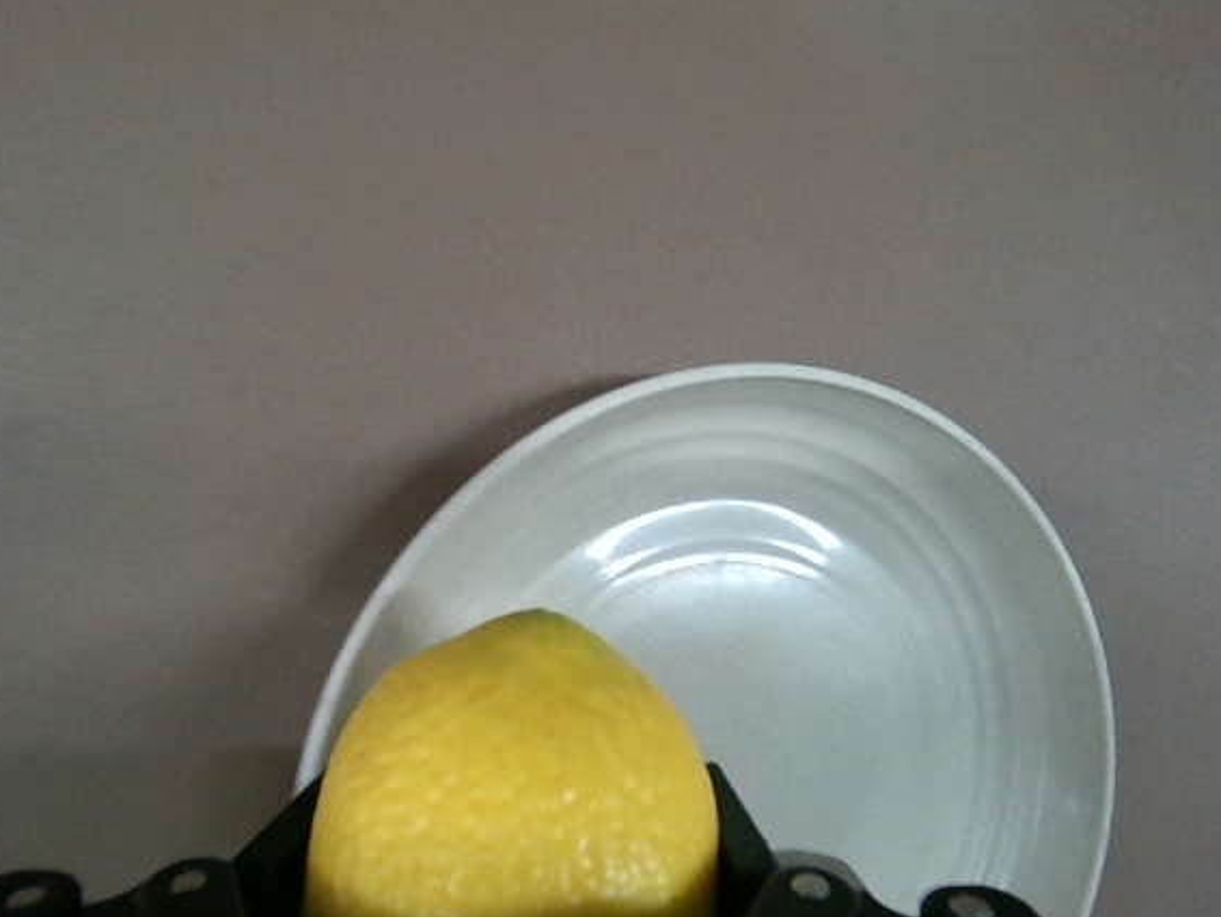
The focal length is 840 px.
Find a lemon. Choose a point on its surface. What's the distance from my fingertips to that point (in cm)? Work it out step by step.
Where the fingertips would meet: pixel (525, 819), depth ~ 16.4 cm
Lemon: pixel (512, 849), depth ~ 10.2 cm
Forward = object depth - fingertip depth = 10.2 - 16.4 = -6.2 cm
Right of the fingertips ~ 0.2 cm
Down from the fingertips ~ -2.0 cm
Straight-line distance = sqrt(forward**2 + right**2 + down**2) = sqrt((-6.2)**2 + 0.2**2 + (-2.0)**2) = 6.5 cm
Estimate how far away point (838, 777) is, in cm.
20.0
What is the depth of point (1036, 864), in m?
0.202
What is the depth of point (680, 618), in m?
0.187
